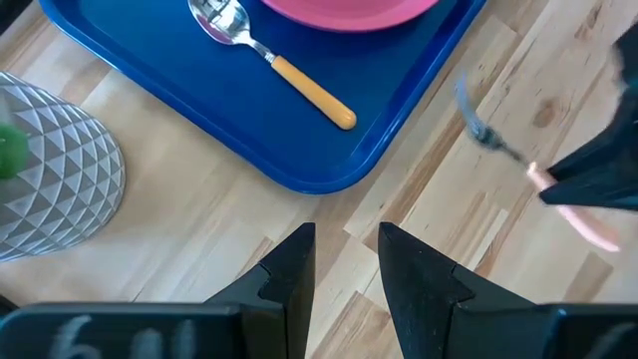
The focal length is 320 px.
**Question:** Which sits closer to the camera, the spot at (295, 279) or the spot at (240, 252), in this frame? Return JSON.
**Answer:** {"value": "spot at (295, 279)"}

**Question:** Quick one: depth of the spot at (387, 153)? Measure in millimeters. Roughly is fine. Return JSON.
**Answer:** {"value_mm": 323}

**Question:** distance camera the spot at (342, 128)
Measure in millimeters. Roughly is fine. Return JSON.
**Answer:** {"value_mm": 317}

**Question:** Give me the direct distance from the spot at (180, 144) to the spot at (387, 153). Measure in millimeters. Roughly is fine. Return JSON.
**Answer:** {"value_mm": 200}

